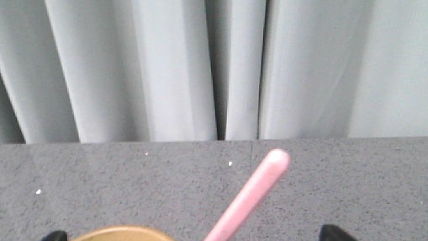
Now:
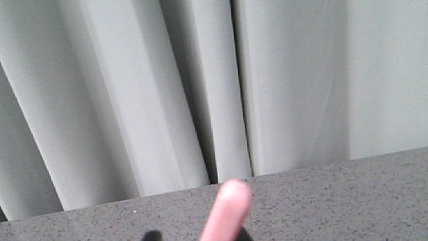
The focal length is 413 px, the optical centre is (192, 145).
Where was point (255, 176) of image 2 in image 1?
[259, 139]
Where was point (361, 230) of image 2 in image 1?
[346, 200]
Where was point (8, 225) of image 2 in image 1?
[28, 148]
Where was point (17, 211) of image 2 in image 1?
[36, 134]
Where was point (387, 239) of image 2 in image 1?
[367, 212]
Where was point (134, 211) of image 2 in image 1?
[146, 154]
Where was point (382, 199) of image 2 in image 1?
[370, 177]
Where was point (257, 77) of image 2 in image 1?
[279, 49]
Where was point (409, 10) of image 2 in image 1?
out of view
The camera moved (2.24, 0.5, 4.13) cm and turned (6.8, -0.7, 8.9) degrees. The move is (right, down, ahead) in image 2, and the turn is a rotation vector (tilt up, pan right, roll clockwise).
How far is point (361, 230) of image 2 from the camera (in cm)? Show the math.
Same point in image 1: (346, 200)
Lens distortion: small
Corrected for the turn = (346, 200) rotated by (-6.8, 0.7, -8.9) degrees = (366, 225)
Disparity in x = 366 - 361 = 5 px, too small to triangulate
Depth by eye ≈ 37.3 cm
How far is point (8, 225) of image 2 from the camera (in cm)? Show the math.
Same point in image 1: (28, 148)
Lens distortion: small
Corrected for the turn = (28, 148) rotated by (-6.8, 0.7, -8.9) degrees = (38, 222)
Disparity in x = 38 - 8 = 30 px
Pixels from centre = 38 - 192 = -154 px
Depth = (focal length * move right - pixels from centre * move ahead) / disparity = (413 * 2.24 - (-154) * 4.13) / 30 = (925.12 - (-636.02)) / 30 = 1561.14 / 30 = 52.0 cm
